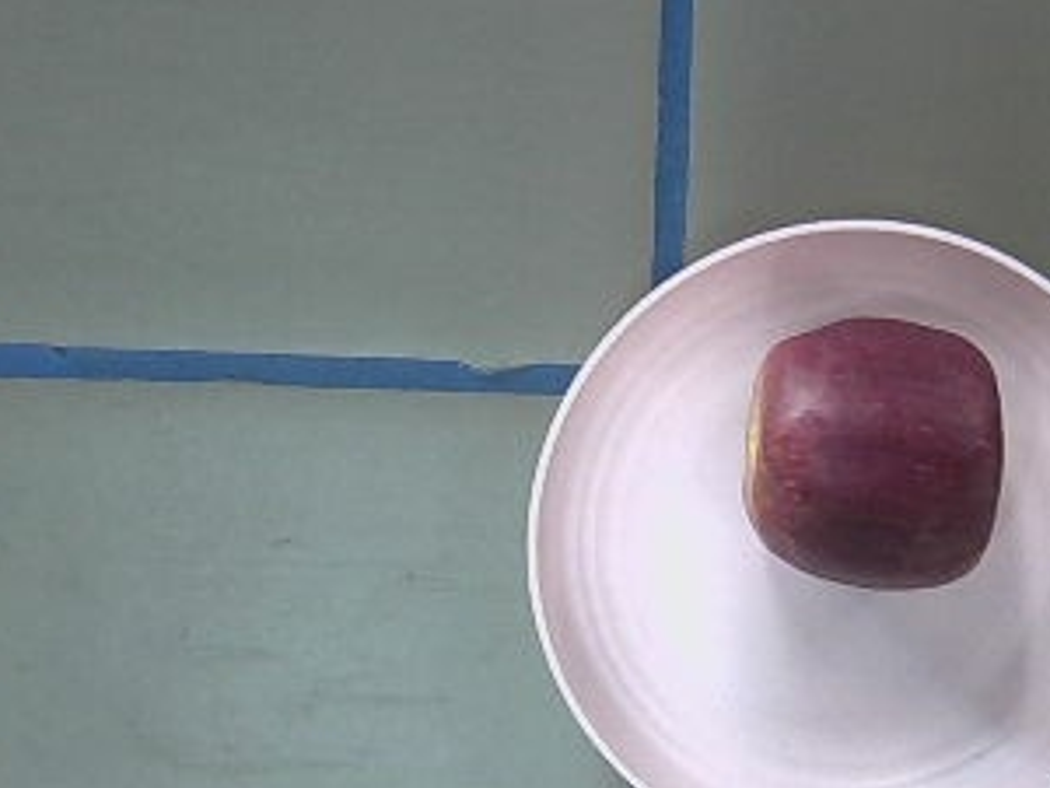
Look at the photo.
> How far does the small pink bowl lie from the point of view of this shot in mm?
around 522 millimetres
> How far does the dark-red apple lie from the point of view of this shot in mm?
around 432 millimetres
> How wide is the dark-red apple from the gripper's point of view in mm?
around 68 millimetres
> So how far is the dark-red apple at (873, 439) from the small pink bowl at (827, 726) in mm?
around 124 millimetres
